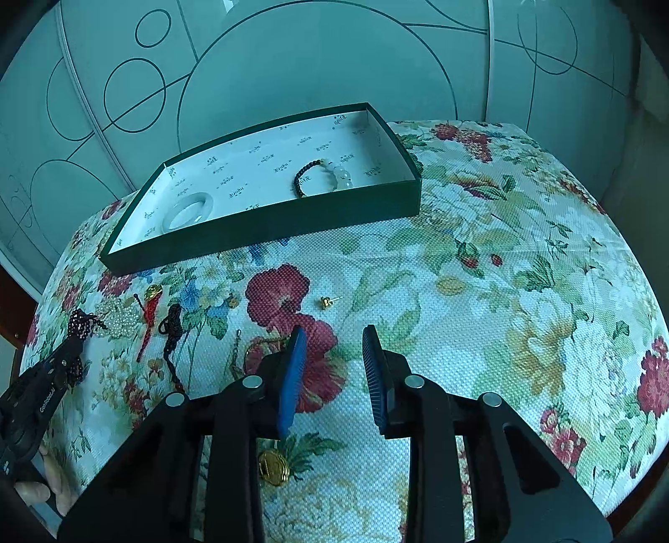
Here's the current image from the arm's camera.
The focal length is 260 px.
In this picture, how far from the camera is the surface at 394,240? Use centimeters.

about 18.7 centimeters

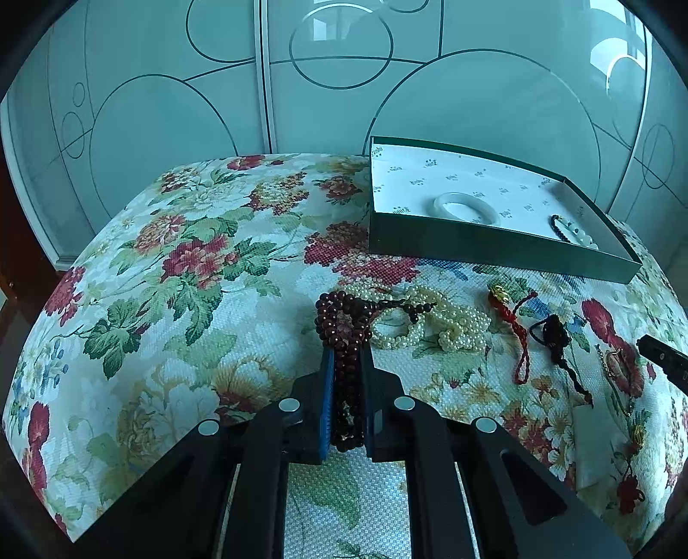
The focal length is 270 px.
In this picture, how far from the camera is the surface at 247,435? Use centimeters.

about 6.0 centimeters

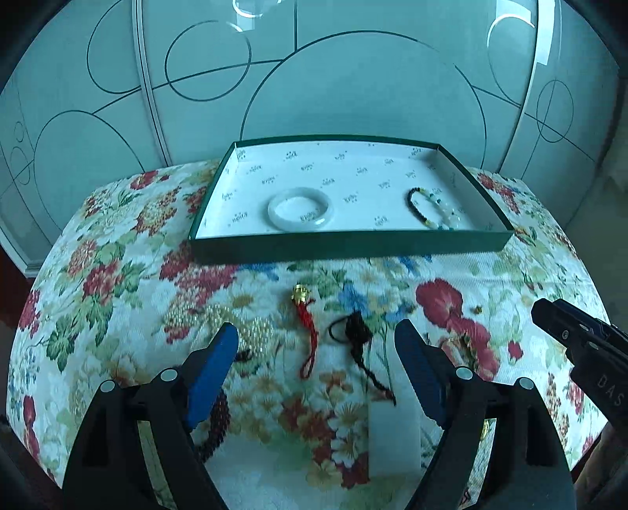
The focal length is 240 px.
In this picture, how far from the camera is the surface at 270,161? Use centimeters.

about 33.2 centimeters

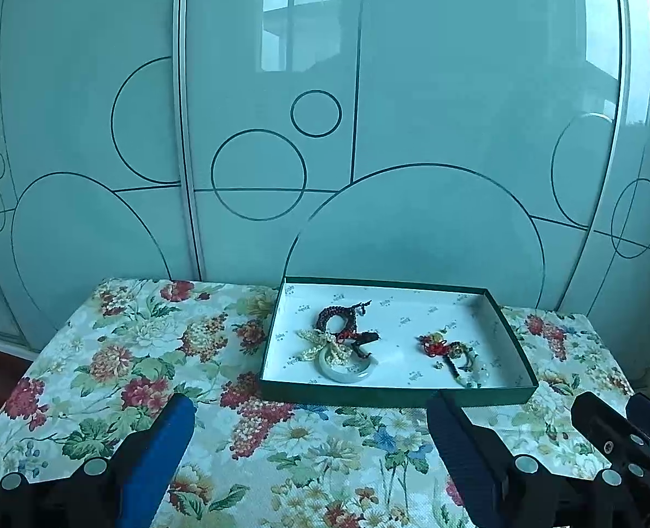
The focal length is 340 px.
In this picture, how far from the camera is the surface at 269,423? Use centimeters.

about 31.8 centimeters

